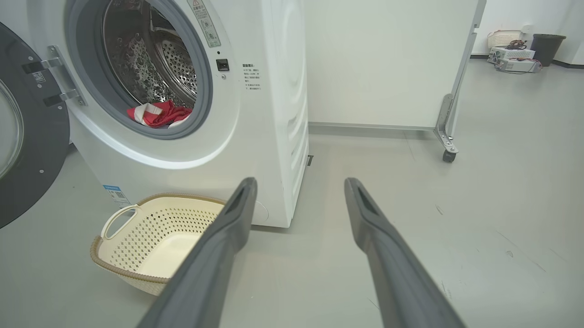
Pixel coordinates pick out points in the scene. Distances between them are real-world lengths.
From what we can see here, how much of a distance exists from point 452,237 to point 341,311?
0.40 m

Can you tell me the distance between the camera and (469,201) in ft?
2.45

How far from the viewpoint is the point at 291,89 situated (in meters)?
0.54

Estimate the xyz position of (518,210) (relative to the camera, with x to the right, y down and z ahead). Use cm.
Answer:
(72.6, 9.2, 69.9)

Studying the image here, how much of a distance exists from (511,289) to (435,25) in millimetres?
840

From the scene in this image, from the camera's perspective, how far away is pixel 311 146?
3.538ft

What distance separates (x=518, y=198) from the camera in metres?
0.74

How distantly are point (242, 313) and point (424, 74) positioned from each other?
40.16 inches

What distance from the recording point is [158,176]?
59.9 centimetres

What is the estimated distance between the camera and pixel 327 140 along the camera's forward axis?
44.02 inches

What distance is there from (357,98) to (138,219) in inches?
36.03

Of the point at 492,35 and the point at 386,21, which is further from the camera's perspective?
the point at 492,35

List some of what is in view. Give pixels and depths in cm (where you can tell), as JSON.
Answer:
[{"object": "small basket", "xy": [501, 38], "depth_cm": 215.8}, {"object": "dark bin", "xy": [548, 48]}]

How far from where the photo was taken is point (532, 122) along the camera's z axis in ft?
3.90

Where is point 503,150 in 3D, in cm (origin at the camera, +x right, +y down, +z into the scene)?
(93.5, -13.8, 97.7)

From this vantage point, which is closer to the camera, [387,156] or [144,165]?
[144,165]

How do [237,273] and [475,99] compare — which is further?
[475,99]

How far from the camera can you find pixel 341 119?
1.05 m
